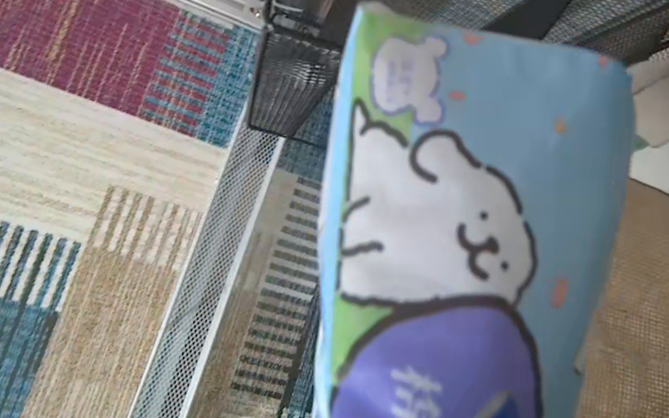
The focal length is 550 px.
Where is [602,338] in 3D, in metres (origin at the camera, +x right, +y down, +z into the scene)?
(0.135, 0.061, 0.261)

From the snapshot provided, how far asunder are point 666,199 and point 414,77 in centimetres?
24.4

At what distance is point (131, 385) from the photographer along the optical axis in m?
0.68

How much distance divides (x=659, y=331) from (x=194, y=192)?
21.41 inches

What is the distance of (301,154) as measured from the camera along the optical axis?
28.00 inches

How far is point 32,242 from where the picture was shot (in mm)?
662

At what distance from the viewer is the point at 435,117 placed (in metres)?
0.07

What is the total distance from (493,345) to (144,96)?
0.67 metres

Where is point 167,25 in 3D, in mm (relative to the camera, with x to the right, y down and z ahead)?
(-187, -204, 688)

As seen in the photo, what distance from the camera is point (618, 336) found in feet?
0.86

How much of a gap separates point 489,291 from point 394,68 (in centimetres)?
3.1

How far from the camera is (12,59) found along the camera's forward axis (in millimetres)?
660

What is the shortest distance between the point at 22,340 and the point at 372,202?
678 mm

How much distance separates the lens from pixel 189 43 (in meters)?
0.69

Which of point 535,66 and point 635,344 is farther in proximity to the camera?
point 635,344

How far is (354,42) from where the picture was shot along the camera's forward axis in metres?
0.08

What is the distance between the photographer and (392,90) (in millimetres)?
76

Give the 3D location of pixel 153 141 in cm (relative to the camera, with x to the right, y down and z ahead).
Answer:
(-19.9, -7.5, 68.4)
